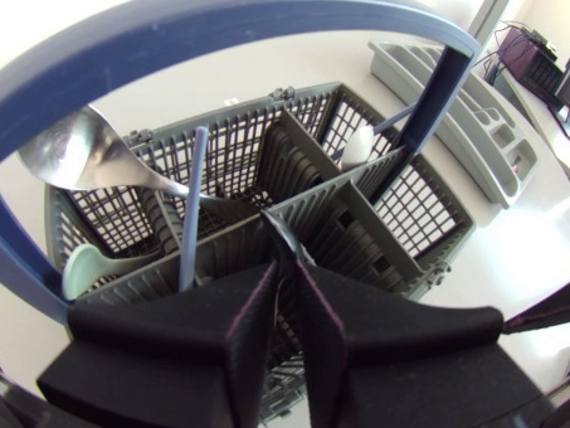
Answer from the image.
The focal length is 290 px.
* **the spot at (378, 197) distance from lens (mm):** 197
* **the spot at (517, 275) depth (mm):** 293
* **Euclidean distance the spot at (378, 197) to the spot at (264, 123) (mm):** 95
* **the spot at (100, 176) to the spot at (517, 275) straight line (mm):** 459
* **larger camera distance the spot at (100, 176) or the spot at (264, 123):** spot at (264, 123)
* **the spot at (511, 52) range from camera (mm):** 805
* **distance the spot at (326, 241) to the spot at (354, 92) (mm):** 112
